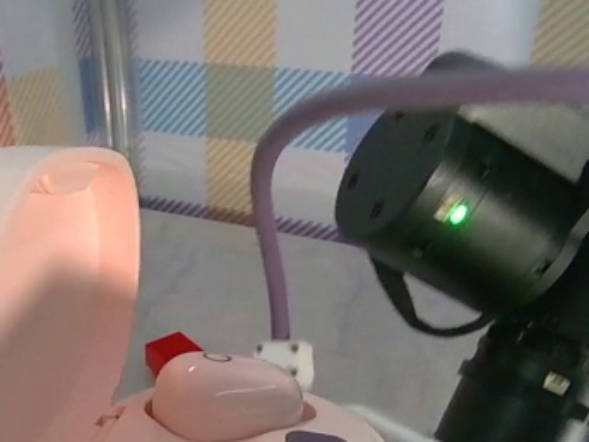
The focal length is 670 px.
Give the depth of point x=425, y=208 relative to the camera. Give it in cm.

Approximately 19.9 centimetres

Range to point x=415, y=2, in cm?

Approximately 70.9 centimetres

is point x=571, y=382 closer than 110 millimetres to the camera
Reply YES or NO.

NO

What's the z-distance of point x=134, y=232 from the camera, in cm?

Approximately 10.4 centimetres

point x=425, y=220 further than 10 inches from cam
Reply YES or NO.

NO

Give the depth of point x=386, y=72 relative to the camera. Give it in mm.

Approximately 740 millimetres

